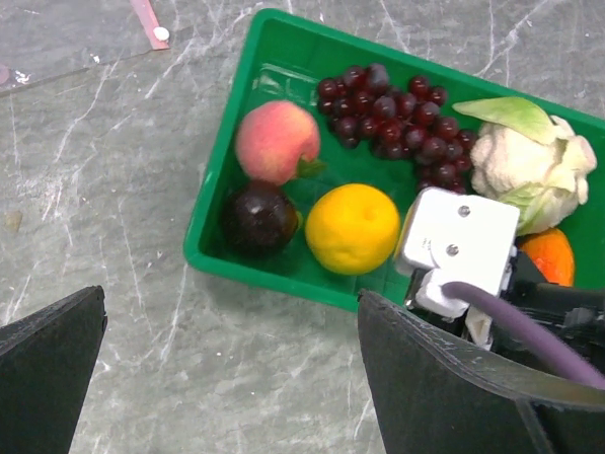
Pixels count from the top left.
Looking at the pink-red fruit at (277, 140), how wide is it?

71 mm

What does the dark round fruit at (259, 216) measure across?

60 mm

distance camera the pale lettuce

356 mm

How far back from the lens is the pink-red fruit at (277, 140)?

341 mm

